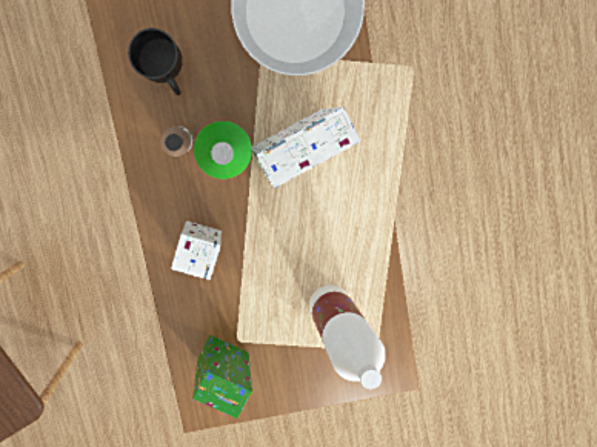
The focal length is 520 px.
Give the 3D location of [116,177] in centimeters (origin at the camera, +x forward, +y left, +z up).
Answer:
(182.3, 66.6, 16.8)

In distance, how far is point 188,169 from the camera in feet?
3.277

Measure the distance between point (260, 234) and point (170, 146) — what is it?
27.1 cm

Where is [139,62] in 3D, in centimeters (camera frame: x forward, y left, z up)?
(93.8, 30.0, 30.5)

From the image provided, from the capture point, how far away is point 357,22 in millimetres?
950

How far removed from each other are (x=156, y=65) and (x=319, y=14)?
32.2cm

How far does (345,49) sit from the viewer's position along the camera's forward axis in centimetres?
95.2

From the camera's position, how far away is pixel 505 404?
2213 millimetres

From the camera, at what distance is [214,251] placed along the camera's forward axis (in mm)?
912

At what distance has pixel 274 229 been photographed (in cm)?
104.4

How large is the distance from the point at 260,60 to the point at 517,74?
4.422ft

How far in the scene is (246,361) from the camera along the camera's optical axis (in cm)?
104.2

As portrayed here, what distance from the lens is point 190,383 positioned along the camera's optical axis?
1087 millimetres

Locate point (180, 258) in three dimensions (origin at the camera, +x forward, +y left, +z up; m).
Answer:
(0.907, 0.210, -0.063)

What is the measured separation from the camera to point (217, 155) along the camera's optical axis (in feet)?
2.284
